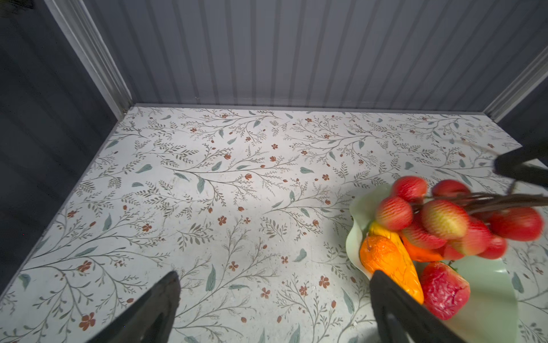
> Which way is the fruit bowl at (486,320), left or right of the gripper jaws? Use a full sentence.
To bring the tool in line with the fruit bowl, nudge it right.
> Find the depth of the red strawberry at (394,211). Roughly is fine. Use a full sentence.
The distance between the lens and the red strawberry at (394,211) is 229 millimetres.
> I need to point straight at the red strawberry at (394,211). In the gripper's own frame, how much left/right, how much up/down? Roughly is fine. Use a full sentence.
The sideways and vertical offset from the gripper's axis to the red strawberry at (394,211) is 146 millimetres to the right and 54 millimetres down.
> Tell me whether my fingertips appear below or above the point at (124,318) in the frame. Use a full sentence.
The fingertips appear above the point at (124,318) in the frame.
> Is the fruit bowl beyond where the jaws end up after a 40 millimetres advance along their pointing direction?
yes
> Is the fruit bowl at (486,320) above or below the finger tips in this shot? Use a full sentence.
The fruit bowl at (486,320) appears below the finger tips in the shot.
